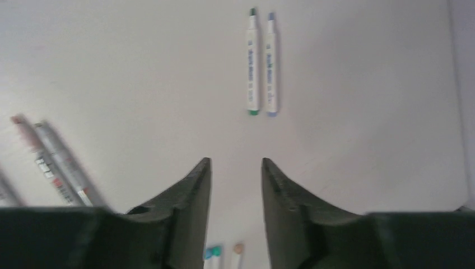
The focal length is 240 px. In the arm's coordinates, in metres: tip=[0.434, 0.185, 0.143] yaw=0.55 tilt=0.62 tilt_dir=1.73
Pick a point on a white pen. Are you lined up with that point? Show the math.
White pen: pixel (271, 38)
Going straight down, the gripper lands at: (206, 112)
Error right in the picture ≈ 0.074 m
Error up in the picture ≈ 0.078 m
Picture right, in the arm's axes = (cos(yaw), sin(yaw)) = (cos(0.55), sin(0.55)) = (0.853, 0.523)
Picture up, in the arm's axes = (-sin(yaw), cos(yaw)) = (-0.523, 0.853)
Move = error right × picture right + error up × picture up = 0.074 × (0.853, 0.523) + 0.078 × (-0.523, 0.853) = (0.022, 0.105) m
Goal = tip + move = (0.434, 0.185) + (0.022, 0.105) = (0.456, 0.290) m
Distance to move = √(0.022² + 0.105²) = 0.107 m
Lined up (within 0.02 m)? 0.107 ≥ 0.02, so no
